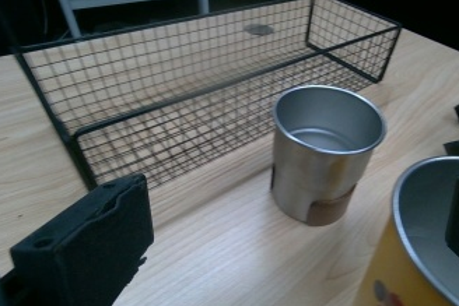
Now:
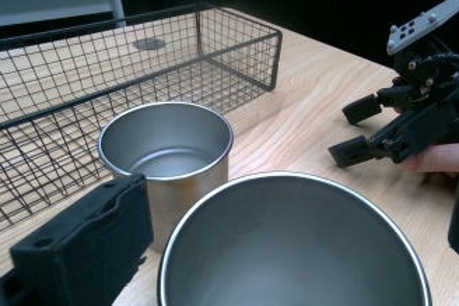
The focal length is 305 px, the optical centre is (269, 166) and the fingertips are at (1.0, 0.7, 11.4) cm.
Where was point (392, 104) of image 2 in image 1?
out of view
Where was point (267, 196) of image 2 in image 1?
[444, 179]
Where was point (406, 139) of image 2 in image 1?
out of view
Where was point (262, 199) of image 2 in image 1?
[440, 182]
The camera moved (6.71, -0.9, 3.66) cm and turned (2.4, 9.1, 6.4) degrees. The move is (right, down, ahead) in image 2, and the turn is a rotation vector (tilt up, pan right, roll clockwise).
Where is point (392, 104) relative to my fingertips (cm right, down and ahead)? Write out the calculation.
Match in image 1: out of view, so can't triangulate
Estimated depth ≈ 33.4 cm
Right of the camera ≈ 13.6 cm
Down from the camera ≈ -6.9 cm
From the fingertips = (right, down, depth) - fingertips = (13.6, -6.9, 33.4) - (1.0, 0.7, 11.4) = (12.6, -7.6, 22.0) cm
Would the fingertips close on that exact spot? no
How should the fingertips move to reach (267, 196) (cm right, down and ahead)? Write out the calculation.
Match in image 1: (444, 179)
Lens distortion: small
With the camera's turn undone = (444, 179) rotated by (-2.4, -9.1, -6.4) degrees = (386, 175)
Shift in x = 386 - 267 = 119 px
Pixels from centre = 386 - 269 = 117 px
Depth = (focal length × move right - pixels from centre × move ahead) / shift = (305 × 6.71 - 117 × 3.66) / 119 = (2046.55 - 428.22) / 119 = 1618.33 / 119 = 13.6 cm
Right of the camera = (x - centre x) × depth / focal length = (267 - 269) × 13.6 / 305 = -0.1 cm
Down from the camera = (y - centre y) × depth / focal length = (196 - 166) × 13.6 / 305 = 1.3 cm
From the fingertips = (right, down, depth) - fingertips = (-0.1, 1.3, 13.6) - (1.0, 0.7, 11.4) = (-1.1, 0.6, 2.2) cm
Would the fingertips close on that exact spot? no
